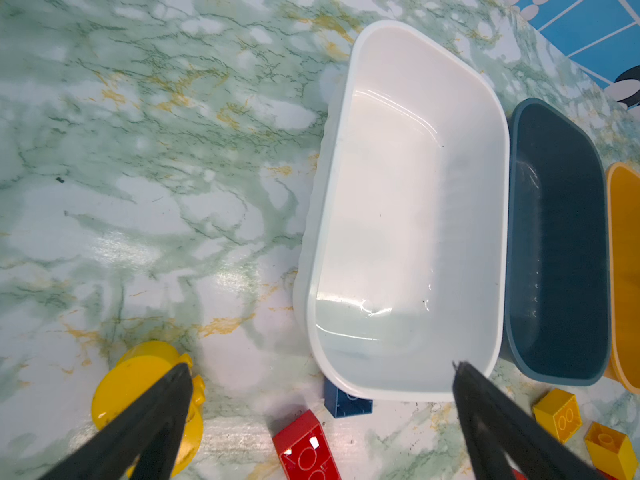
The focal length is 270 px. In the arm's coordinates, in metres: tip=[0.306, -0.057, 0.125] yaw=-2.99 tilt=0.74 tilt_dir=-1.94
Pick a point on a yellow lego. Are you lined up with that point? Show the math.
Yellow lego: pixel (129, 387)
Going straight down, the gripper lands at: (252, 323)
Error right in the image ≈ -0.068 m
Error up in the image ≈ -0.020 m
Image right, in the arm's axes = (cos(yaw), sin(yaw)) = (cos(-2.99), sin(-2.99)) = (-0.989, -0.151)
Image up, in the arm's axes = (-sin(yaw), cos(yaw)) = (0.151, -0.989)
Move = error right × image right + error up × image up = -0.068 × (-0.989, -0.151) + (-0.020) × (0.151, -0.989) = (0.064, 0.030) m
Target = tip + move = (0.306, -0.057) + (0.064, 0.030) = (0.370, -0.027) m
Distance to move = √(0.064² + 0.030²) = 0.071 m
Lined up (within 0.02 m)? 0.071 ≥ 0.02, so no
